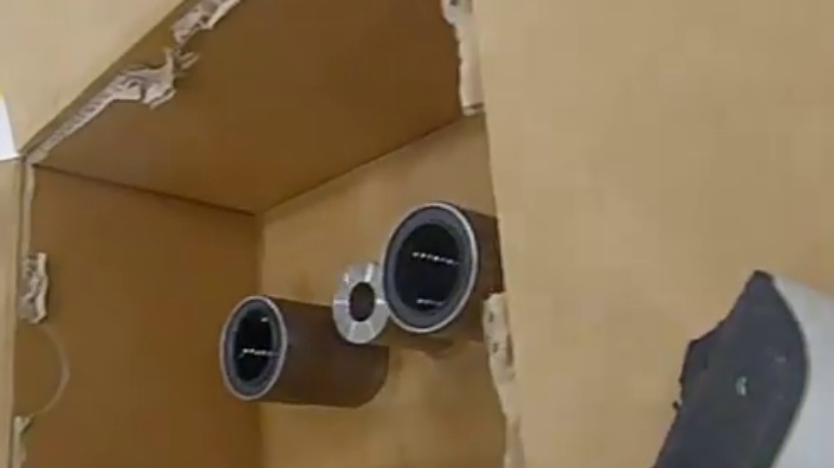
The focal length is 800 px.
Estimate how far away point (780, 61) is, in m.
0.132
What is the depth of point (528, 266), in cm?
17.4
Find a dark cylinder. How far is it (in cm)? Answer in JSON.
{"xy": [283, 349], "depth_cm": 36.8}
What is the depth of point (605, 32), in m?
0.160
